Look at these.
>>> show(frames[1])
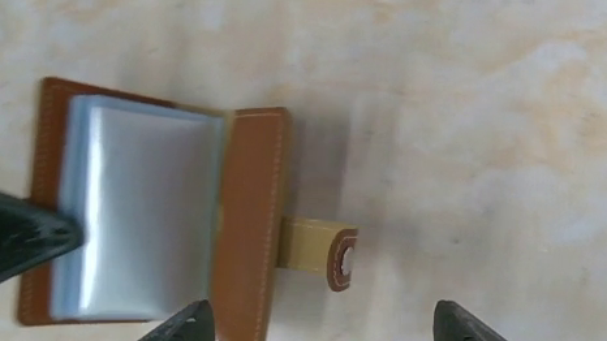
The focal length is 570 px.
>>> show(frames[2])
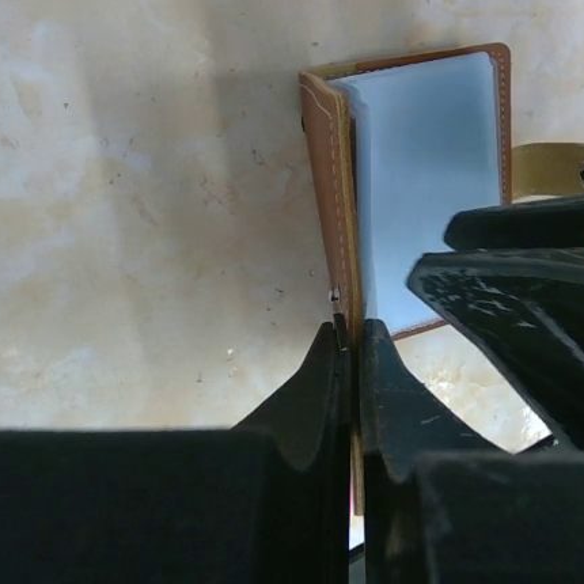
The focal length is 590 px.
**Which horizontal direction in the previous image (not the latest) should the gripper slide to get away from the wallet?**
Right.

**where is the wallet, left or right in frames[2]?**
Right.

